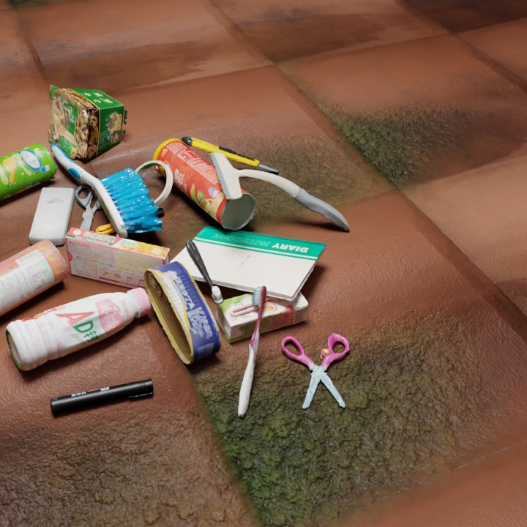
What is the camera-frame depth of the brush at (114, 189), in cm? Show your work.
Edges: (53, 155), (173, 175)
Real span parallel to the image plane ≈ 20.7 cm
Apparent span = √((173 - 53)² + (175 - 155)²) = 122 px
Focal length ≈ 670 px
Depth = focal length · real span / apparent span = 670 · 20.7 / 122 = 113.7 cm
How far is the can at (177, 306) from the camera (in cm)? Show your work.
Edges: (159, 266), (205, 357)
Real span parallel to the image plane ≈ 14.1 cm
Apparent span = √((205 - 159)² + (357 - 266)²) = 102 px
Depth = focal length · real span / apparent span = 670 · 14.1 / 102 = 92.6 cm
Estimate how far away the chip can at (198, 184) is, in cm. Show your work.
Edges: (156, 148), (250, 221)
Real span parallel to the image plane ≈ 20.1 cm
Apparent span = √((250 - 156)² + (221 - 148)²) = 119 px
Depth = focal length · real span / apparent span = 670 · 20.1 / 119 = 113.2 cm
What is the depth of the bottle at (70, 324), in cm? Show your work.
Edges: (10, 349), (150, 302)
Real span parallel to the image plane ≈ 20.3 cm
Apparent span = √((150 - 10)² + (349 - 302)²) = 148 px
Depth = focal length · real span / apparent span = 670 · 20.3 / 148 = 91.9 cm
